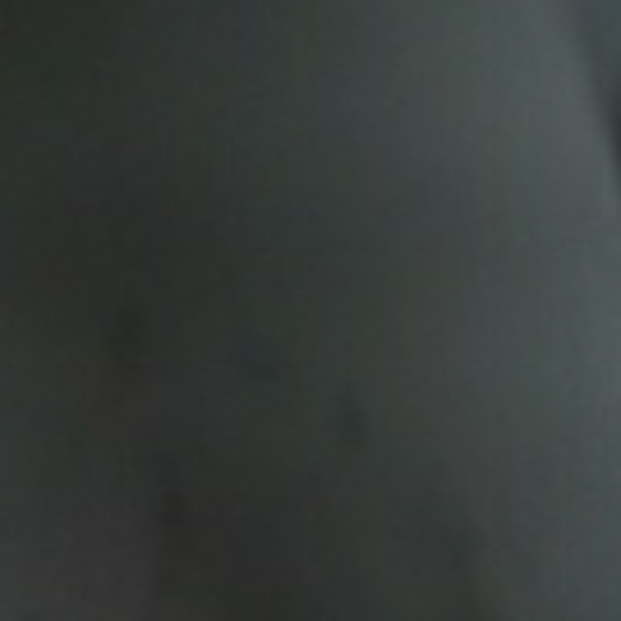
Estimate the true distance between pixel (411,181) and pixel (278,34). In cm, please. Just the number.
3.5
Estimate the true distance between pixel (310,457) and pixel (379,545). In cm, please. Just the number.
2.0
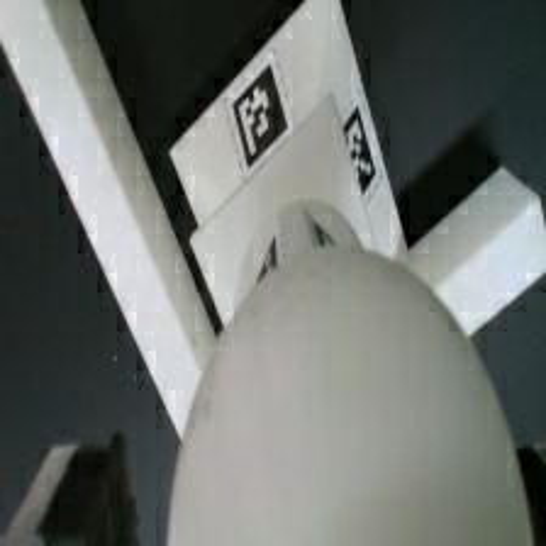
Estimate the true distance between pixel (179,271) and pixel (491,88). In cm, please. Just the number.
15.5
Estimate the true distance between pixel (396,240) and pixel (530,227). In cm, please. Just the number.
5.5
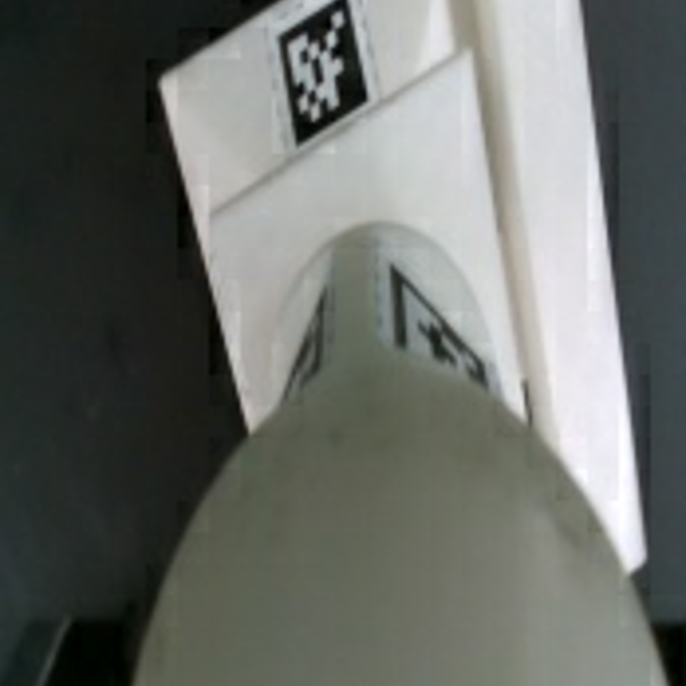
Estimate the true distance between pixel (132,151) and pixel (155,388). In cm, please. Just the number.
4.2
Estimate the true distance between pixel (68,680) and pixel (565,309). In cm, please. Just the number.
13.0
